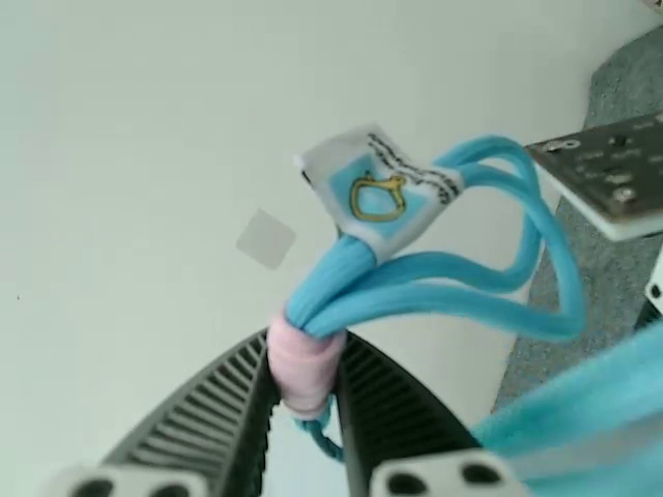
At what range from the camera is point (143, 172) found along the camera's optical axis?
1.826ft

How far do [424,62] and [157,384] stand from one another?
1.763 feet

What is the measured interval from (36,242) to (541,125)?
0.68 m

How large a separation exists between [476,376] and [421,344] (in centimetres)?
8.7

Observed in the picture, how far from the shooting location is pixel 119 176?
55.1 cm

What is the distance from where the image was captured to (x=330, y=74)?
61.0 centimetres

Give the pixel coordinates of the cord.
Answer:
(466,281)

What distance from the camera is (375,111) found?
2.055 ft

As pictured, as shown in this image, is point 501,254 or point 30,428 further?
point 501,254

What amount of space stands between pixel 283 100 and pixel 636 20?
0.54 metres

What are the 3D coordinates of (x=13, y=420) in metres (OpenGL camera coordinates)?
(-0.352, -0.187, -0.520)

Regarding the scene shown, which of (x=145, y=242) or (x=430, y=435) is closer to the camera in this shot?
(x=430, y=435)

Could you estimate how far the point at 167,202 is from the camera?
561 mm

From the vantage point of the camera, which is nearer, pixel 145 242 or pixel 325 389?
pixel 325 389

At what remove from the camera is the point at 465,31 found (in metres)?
0.65

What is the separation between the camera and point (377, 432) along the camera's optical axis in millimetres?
89

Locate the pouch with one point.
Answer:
[580, 425]

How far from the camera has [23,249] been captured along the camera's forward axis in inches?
20.73

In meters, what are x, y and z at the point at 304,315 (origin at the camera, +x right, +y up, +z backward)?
(-0.006, -0.013, -0.101)

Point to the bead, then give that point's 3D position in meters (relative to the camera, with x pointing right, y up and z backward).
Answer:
(303, 362), at (-0.006, -0.024, -0.104)
